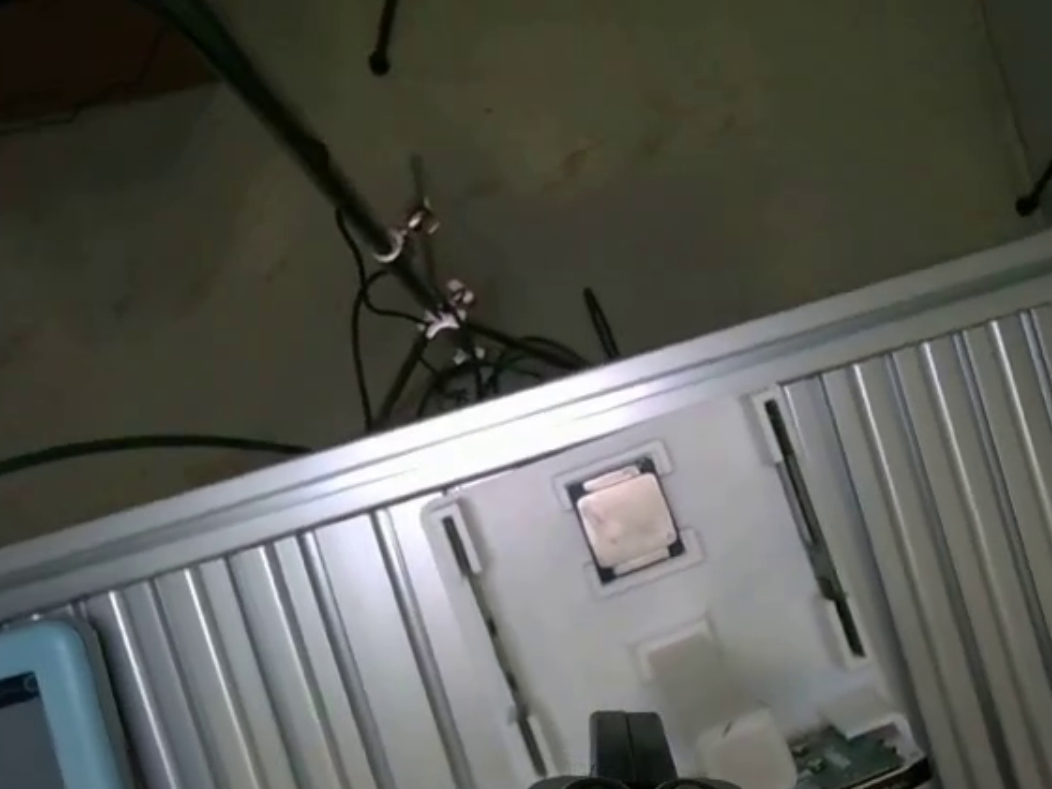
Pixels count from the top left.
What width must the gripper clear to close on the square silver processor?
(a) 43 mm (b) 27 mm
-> a
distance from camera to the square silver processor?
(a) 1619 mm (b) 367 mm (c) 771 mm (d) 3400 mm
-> b
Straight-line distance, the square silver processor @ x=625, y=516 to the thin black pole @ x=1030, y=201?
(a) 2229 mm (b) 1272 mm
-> b
